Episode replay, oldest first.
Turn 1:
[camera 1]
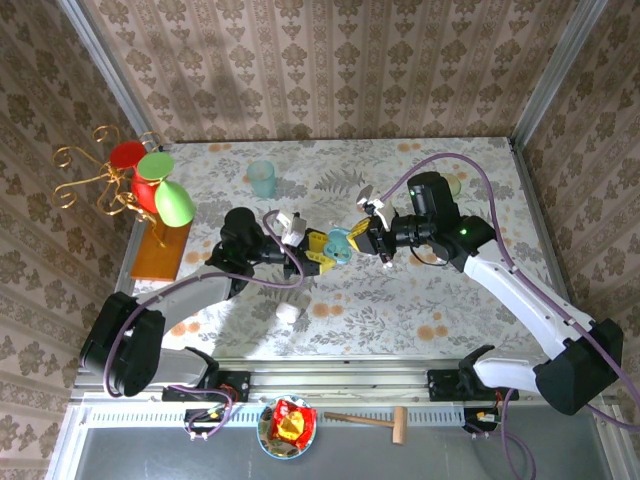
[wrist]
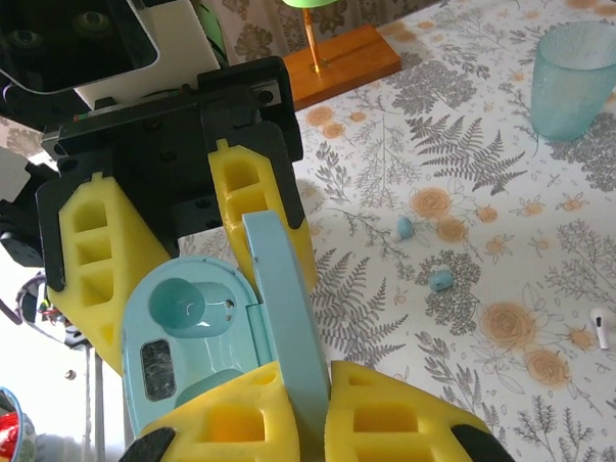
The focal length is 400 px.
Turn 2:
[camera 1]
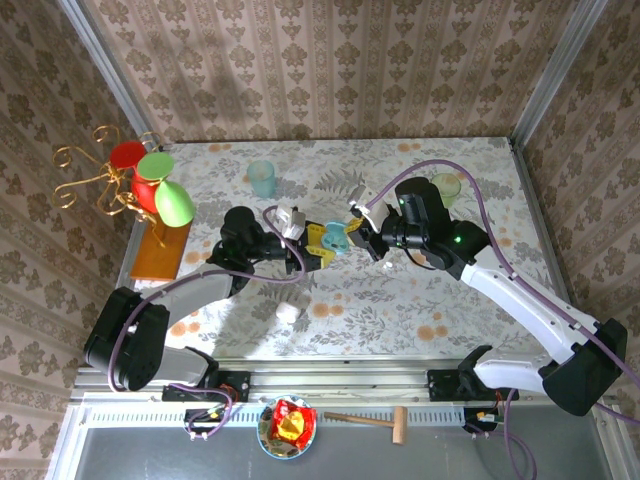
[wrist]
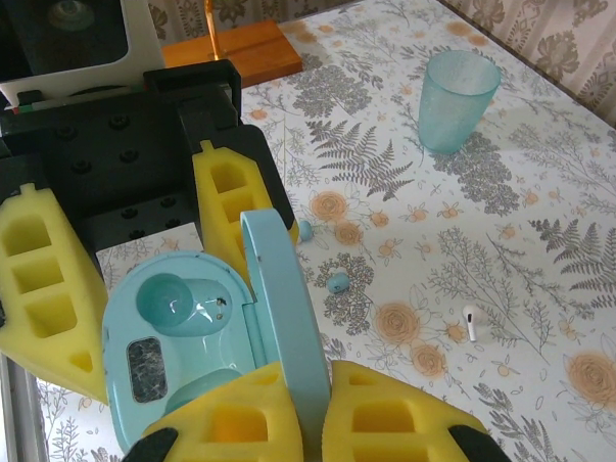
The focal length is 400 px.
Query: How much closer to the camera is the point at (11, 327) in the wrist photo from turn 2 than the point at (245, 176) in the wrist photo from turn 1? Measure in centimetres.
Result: 3.8cm
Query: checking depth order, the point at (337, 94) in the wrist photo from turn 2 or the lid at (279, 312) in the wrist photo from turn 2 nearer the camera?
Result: the lid at (279, 312) in the wrist photo from turn 2
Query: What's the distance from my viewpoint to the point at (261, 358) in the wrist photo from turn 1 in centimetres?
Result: approximately 10.3cm
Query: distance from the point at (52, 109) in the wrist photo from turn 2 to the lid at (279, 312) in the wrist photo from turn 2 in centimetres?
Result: approximately 10.5cm
